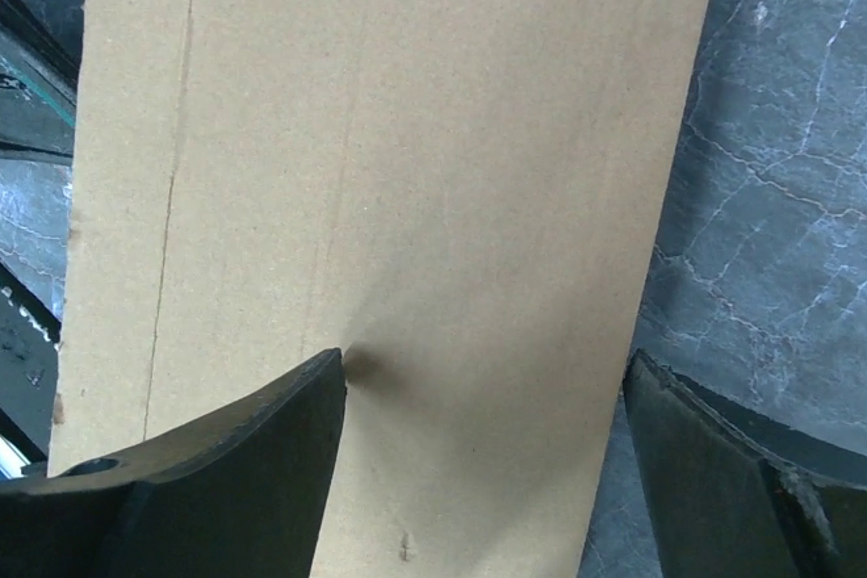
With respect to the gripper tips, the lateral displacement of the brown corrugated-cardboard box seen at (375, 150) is 3 centimeters left.
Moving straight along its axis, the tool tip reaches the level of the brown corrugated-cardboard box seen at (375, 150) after 4 centimeters.
